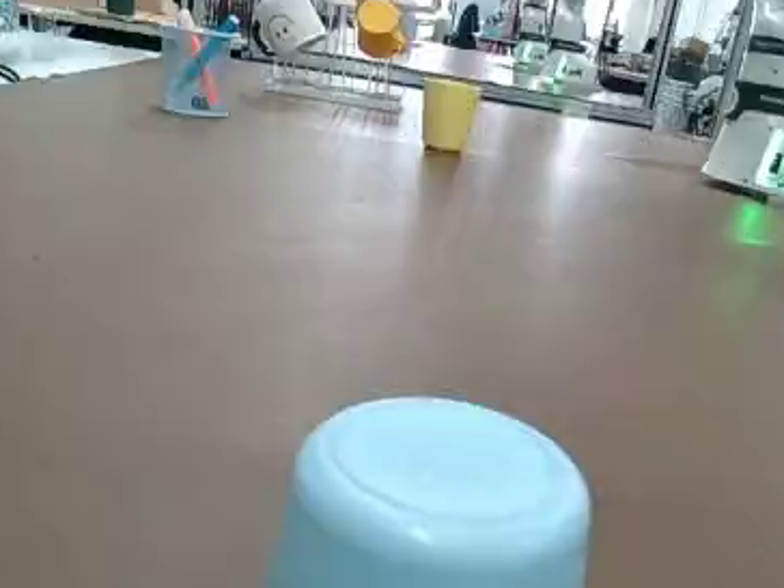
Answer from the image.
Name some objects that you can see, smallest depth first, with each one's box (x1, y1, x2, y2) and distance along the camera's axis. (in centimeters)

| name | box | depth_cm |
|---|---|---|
| light blue cup | [162, 26, 235, 118] | 101.5 |
| yellow cup | [422, 78, 480, 153] | 106.7 |

